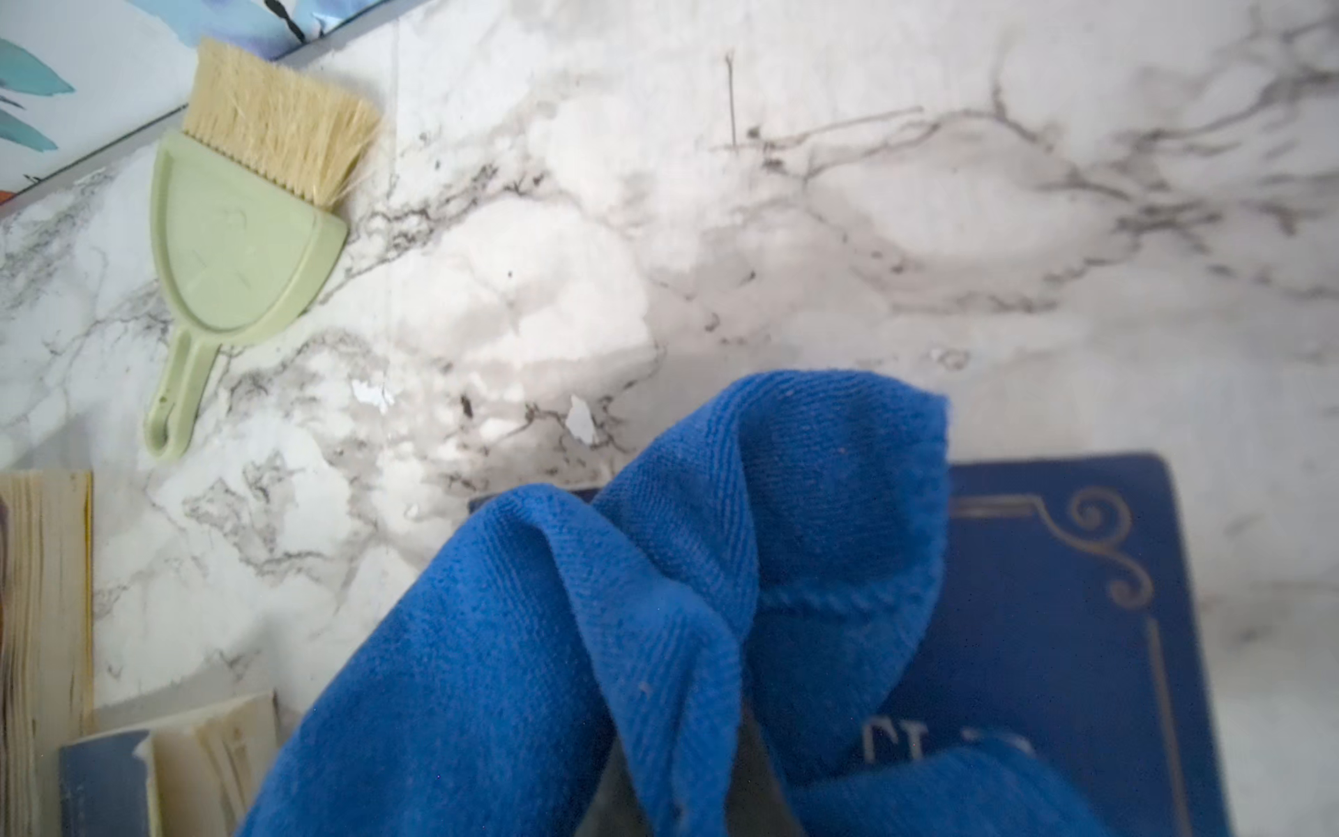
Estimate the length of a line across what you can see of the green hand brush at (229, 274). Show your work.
True size ≈ 15.2 cm
Endpoints: (179, 455), (287, 68)
Size in the image = √((287 - 179)² + (455 - 68)²) = 402 px
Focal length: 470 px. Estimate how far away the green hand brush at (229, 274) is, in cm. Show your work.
Distance = focal length × true size / size in the image = 470 × 15.2 / 402 = 17.8 cm
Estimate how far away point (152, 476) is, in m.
0.205
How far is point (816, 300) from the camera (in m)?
0.111
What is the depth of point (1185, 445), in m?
0.085
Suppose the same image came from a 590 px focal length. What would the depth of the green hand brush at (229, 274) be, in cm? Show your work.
Distance = focal length × true size / size in the image = 590 × 15.2 / 402 = 22.3 cm
